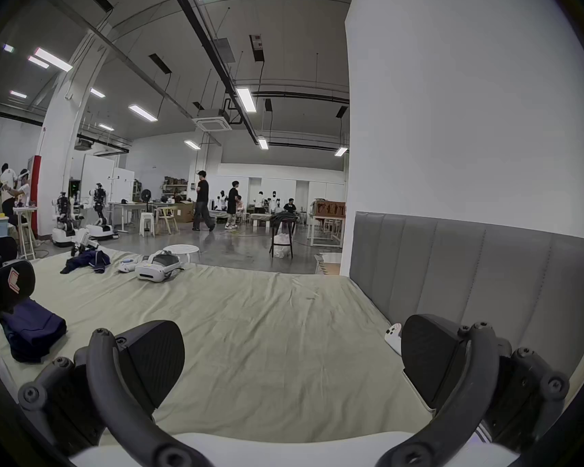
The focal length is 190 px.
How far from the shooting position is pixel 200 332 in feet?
1.565

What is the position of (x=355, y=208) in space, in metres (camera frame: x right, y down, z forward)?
(0.445, -0.169, 1.302)

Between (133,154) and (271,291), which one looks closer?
(271,291)

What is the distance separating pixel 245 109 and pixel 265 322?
17.524 ft

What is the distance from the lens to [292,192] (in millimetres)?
7310

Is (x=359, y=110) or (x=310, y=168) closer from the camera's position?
(x=359, y=110)

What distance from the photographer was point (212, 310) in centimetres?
60.7

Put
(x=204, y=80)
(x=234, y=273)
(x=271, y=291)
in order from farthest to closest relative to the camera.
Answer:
(x=204, y=80), (x=234, y=273), (x=271, y=291)

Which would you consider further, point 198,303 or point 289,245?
point 289,245

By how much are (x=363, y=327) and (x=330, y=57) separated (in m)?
6.309

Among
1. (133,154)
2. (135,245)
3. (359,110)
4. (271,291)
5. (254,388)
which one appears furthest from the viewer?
(133,154)

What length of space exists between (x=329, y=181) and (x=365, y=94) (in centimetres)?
647.3

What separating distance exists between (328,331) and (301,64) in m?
6.510

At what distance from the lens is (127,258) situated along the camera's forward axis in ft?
3.083

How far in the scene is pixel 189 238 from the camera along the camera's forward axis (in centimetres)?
404.8

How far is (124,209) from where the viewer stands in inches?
152.01

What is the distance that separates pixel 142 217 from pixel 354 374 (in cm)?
487.7

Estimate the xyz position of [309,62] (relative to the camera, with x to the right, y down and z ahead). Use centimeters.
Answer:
(51.9, -499.7, 419.3)

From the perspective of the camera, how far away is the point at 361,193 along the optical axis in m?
1.187

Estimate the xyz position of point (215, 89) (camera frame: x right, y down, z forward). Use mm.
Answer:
(-2743, -5093, 5278)

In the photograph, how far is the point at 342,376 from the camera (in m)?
0.367

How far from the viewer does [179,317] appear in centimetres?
52.6

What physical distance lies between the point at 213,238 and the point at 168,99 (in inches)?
193.70
